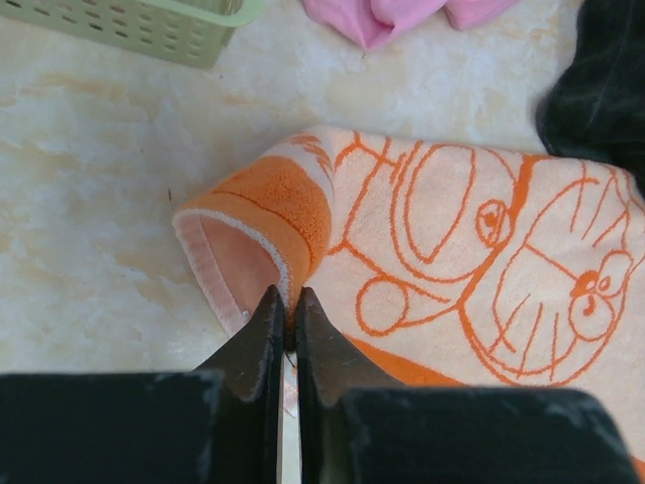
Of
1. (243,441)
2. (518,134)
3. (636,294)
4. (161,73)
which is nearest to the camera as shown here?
(243,441)

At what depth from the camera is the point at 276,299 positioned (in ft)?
0.43

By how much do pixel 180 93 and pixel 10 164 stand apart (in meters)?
0.12

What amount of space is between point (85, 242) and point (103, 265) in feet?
0.06

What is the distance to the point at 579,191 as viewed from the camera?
0.42 m

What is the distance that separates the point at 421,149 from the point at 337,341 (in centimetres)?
27.7

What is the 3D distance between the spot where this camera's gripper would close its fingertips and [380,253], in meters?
0.20

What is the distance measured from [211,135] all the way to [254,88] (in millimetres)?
48

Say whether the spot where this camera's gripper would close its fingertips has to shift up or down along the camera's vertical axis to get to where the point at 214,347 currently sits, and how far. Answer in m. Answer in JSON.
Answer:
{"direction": "down", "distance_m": 0.054}

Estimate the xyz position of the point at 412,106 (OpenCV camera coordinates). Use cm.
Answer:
(7.3, -11.1, 36.2)

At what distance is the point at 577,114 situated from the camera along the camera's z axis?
1.302ft

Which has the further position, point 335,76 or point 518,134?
point 518,134

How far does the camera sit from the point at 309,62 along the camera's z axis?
0.33 metres

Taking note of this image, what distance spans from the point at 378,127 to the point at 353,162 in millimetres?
48

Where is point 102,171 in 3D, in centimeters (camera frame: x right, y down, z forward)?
(-14.3, -4.6, 27.2)

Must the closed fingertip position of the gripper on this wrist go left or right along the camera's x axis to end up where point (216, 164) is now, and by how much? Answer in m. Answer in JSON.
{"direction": "left", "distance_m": 0.064}

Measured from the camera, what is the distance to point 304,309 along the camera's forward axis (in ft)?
0.40

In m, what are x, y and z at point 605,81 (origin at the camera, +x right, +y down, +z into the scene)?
(0.245, -0.140, 0.393)

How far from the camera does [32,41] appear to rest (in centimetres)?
25.9

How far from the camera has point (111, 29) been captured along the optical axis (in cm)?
25.2

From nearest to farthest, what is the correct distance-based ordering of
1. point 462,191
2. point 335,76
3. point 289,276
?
point 289,276, point 335,76, point 462,191

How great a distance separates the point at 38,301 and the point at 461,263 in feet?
1.04

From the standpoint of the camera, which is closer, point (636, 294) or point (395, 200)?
point (395, 200)

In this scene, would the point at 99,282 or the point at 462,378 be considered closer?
the point at 99,282

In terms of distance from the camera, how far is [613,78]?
390 millimetres

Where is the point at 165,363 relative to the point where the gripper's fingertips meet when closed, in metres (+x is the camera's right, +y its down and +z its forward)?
(-0.095, 0.062, 0.136)

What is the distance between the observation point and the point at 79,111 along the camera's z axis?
268 mm
